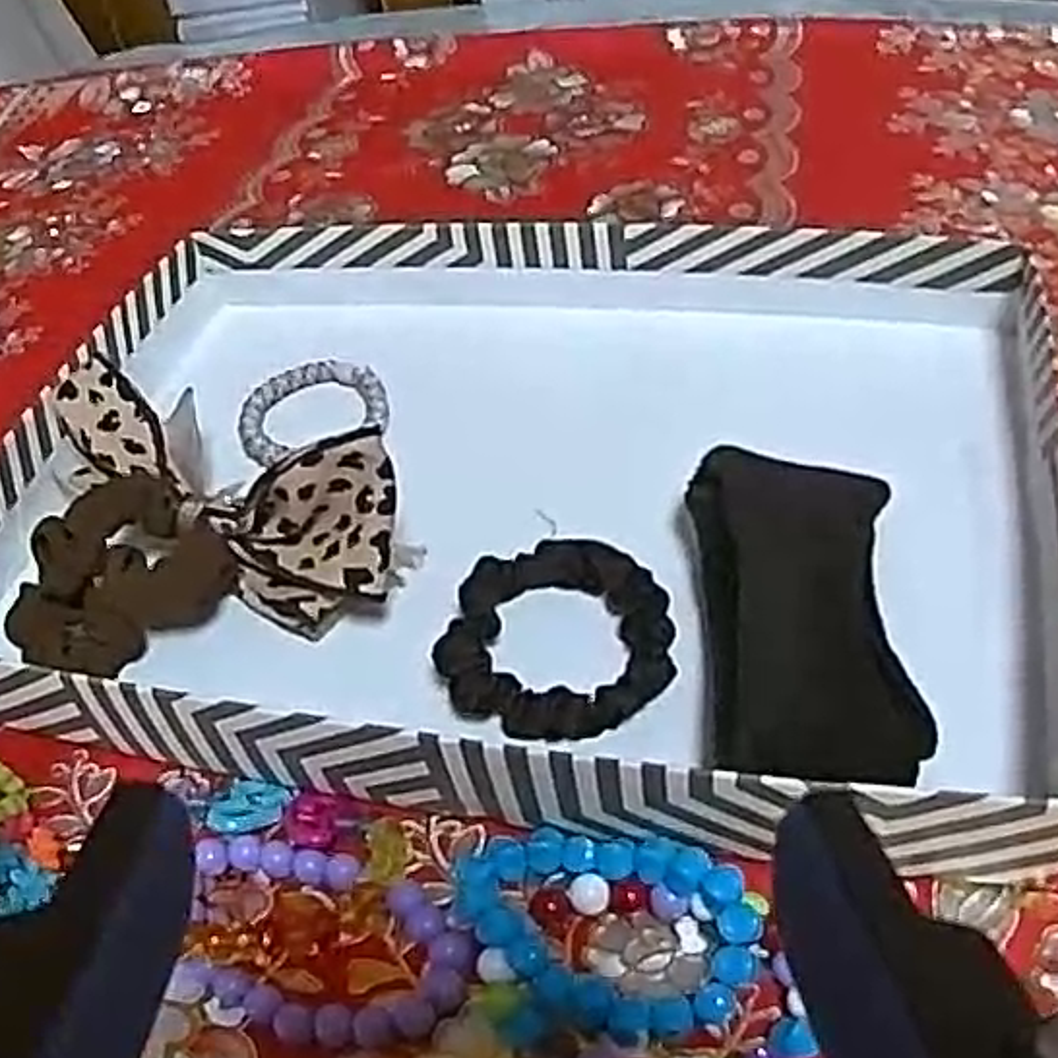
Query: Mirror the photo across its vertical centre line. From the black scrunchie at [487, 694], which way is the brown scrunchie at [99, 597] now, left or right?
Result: Right.
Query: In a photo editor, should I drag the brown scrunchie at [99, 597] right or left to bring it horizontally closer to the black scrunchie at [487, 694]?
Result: Right.
